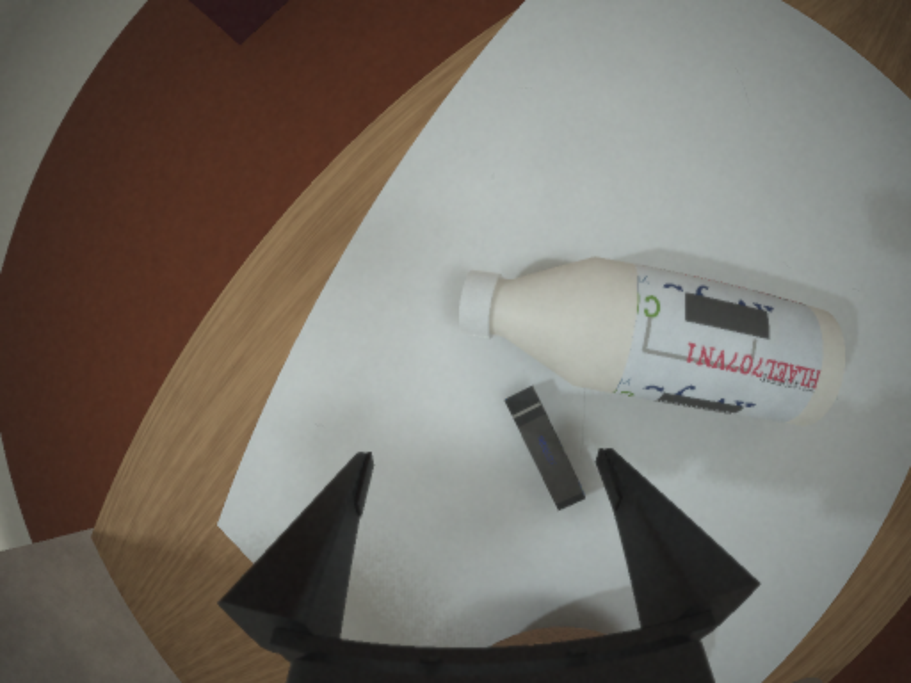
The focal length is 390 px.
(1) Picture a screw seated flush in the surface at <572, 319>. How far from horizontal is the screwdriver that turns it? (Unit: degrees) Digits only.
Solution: 64
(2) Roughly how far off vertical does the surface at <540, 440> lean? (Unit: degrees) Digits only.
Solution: 90
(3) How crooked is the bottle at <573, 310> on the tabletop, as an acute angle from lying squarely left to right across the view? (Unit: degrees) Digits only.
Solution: 11
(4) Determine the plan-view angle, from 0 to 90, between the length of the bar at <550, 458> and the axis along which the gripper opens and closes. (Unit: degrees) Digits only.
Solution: 63
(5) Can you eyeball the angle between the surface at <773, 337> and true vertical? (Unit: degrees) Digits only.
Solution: 80
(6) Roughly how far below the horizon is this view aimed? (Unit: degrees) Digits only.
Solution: 76
